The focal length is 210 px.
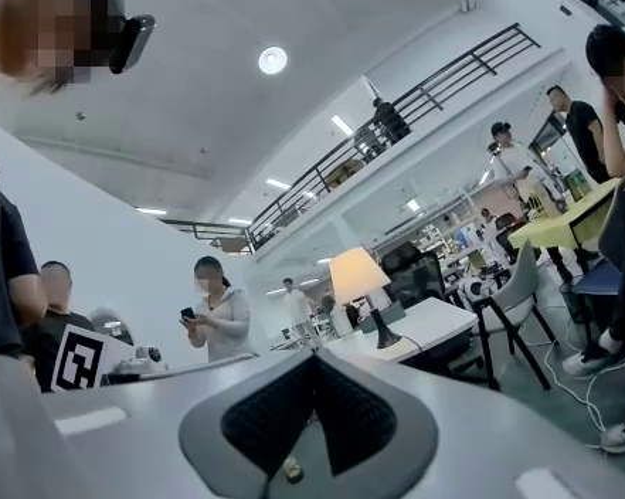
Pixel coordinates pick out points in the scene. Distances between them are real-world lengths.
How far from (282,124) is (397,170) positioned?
3.08 m

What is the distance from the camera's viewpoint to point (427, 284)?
151.2 centimetres

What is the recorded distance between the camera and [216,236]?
4.90 metres

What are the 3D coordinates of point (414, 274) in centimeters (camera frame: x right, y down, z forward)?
(80.6, 19.9, 159.3)

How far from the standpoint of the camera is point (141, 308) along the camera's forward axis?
5.486 feet

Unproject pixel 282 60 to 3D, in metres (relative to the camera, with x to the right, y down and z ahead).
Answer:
(-0.545, -3.298, 2.999)

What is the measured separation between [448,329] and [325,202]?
369.3 centimetres

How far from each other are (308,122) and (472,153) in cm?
383.6

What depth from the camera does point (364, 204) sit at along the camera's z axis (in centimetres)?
400.3

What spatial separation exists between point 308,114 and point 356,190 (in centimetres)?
252.2

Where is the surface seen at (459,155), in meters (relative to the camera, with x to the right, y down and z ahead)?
(2.879, -1.844, 3.481)

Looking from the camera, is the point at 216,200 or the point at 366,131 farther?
the point at 216,200

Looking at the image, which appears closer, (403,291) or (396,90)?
(403,291)

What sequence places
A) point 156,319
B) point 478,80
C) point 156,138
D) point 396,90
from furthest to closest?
point 156,138, point 396,90, point 478,80, point 156,319

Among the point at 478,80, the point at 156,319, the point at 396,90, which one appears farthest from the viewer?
the point at 396,90

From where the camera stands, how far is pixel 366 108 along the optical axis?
477.8 cm

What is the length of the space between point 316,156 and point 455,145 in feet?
12.29

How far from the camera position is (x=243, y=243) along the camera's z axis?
18.197 ft

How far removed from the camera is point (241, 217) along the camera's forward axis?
6.99 meters

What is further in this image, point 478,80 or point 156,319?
point 478,80

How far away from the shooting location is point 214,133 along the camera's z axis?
4485 mm

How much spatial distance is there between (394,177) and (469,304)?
7.526 ft

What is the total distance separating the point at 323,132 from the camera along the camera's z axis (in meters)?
5.19
